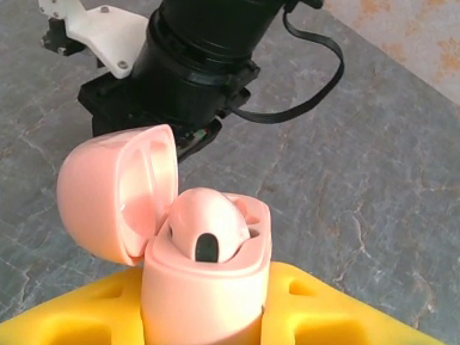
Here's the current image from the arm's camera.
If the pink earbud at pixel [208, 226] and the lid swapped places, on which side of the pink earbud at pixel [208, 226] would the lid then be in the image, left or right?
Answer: right
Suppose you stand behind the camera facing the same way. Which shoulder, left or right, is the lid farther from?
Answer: right
